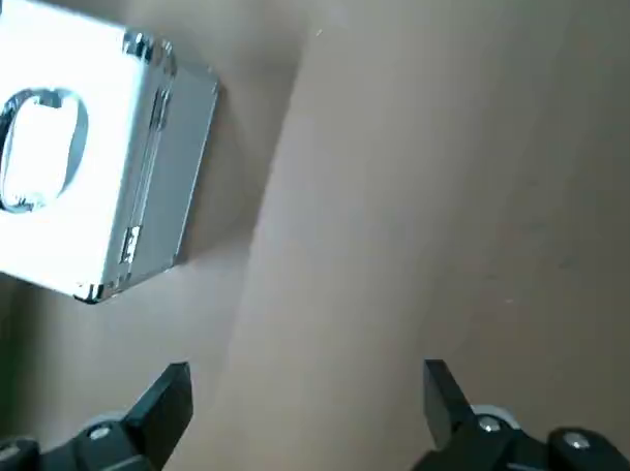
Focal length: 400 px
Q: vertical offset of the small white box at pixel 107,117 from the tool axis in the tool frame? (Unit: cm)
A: It's 12.4 cm up.
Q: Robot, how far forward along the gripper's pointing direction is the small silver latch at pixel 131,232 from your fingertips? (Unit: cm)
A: That'd be 23.3 cm.
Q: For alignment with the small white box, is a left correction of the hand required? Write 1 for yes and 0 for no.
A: 1
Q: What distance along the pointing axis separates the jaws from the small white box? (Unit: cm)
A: Estimated 19.7 cm.
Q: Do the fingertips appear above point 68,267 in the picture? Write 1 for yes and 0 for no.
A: 0.
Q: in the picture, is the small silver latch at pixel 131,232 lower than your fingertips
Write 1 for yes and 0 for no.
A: 0.
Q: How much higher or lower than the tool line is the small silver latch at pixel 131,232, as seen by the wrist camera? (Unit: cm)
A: Move 2.0 cm up.
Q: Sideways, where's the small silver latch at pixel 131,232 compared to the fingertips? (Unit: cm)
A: My estimate is 18.6 cm to the left.
